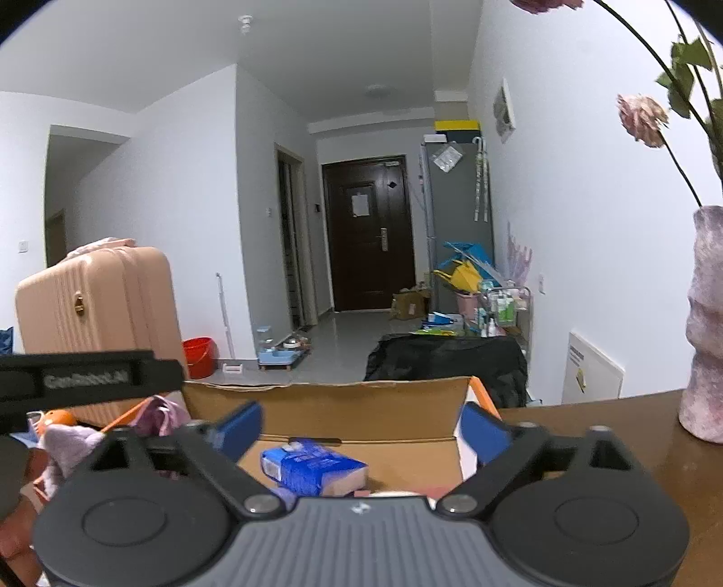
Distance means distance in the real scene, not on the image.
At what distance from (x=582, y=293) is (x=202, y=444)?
1.244 m

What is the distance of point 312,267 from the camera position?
3892 millimetres

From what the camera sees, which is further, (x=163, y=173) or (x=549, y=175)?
(x=163, y=173)

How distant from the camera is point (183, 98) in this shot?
219.7 cm

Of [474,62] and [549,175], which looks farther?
[474,62]

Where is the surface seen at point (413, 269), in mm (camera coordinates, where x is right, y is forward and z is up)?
(680, 4434, 755)

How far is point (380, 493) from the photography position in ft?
0.826

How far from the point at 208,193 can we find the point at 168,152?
0.680 meters

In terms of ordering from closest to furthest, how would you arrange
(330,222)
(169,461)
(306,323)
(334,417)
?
(169,461), (334,417), (306,323), (330,222)

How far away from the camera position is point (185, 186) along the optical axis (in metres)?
2.394

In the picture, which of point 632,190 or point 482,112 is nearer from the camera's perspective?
point 632,190

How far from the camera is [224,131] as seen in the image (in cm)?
223.0

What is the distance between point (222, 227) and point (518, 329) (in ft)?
7.368

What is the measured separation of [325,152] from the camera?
13.687 ft

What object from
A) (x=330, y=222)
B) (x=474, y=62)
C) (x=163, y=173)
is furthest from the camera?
(x=330, y=222)

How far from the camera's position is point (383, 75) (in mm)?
2688

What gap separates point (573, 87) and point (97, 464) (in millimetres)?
1310

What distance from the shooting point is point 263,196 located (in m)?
2.792

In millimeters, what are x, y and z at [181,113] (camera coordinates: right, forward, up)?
(-1619, 2235, 1905)

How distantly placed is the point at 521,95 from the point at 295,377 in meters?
2.384

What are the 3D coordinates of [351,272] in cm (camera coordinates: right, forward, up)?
(-15.7, 458.2, 73.0)

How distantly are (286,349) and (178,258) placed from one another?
4.108 ft

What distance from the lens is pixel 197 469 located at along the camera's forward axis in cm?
6.5
